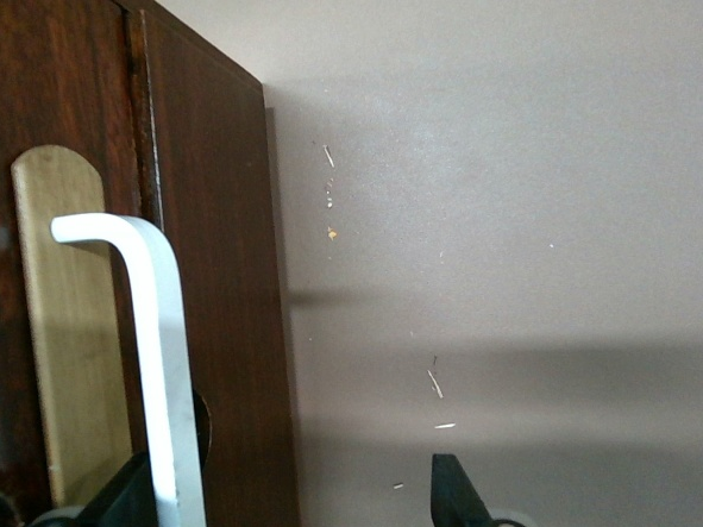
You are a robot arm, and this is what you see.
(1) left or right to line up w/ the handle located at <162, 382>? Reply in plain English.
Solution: Left, no doubt.
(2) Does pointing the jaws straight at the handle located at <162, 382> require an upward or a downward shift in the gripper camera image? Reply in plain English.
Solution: Shift up, then it points at the handle located at <162, 382>.
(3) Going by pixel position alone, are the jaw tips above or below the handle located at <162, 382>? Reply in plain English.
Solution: The jaw tips appear below the handle located at <162, 382> in the picture.
